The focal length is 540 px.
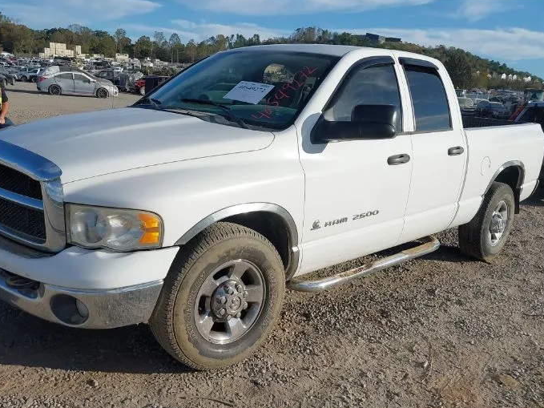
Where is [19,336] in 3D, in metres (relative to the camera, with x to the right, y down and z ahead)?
(-1.64, 0.86, 3.47)

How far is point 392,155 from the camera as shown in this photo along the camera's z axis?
4049mm

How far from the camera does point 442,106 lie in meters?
4.80

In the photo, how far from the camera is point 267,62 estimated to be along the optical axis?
4165mm

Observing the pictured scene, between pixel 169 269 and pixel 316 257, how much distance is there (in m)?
1.19

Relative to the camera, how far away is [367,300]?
15.0 feet

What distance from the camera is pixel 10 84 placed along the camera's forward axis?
37.4m

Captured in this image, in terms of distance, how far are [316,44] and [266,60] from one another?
594 mm

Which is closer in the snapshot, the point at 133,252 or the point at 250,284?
the point at 133,252

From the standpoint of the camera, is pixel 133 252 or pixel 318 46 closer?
pixel 133 252

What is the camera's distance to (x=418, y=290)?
4.93 m

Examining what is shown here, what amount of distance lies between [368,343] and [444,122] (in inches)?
82.0

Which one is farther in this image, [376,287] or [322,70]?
[376,287]

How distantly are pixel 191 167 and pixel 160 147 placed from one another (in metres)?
0.23

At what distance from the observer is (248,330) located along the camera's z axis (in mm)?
3354

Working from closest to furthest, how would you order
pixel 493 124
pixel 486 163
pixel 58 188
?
pixel 58 188 < pixel 486 163 < pixel 493 124

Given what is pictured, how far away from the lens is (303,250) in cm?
357

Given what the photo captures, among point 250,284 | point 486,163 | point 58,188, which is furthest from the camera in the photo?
point 486,163

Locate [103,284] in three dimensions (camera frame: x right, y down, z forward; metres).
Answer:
(-0.83, 0.40, 2.67)

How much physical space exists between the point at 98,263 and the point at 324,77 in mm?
2016

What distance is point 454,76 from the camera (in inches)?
2381

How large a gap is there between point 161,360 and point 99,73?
161ft

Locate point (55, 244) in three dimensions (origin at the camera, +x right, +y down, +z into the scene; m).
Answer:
(-1.12, 0.21, 2.78)
